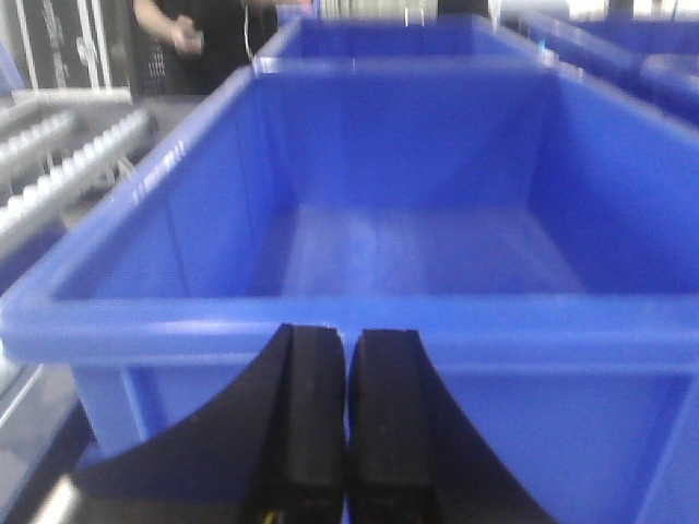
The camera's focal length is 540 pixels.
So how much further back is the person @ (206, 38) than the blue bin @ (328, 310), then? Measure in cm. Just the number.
153.2
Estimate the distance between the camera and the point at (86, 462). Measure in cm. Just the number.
34.5
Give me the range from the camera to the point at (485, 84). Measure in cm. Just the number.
57.5
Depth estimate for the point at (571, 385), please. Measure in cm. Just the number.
18.9
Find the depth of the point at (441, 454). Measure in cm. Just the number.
7.6
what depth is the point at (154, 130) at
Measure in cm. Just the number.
106.0
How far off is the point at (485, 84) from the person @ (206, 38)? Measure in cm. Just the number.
135.7
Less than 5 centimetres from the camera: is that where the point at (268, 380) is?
No
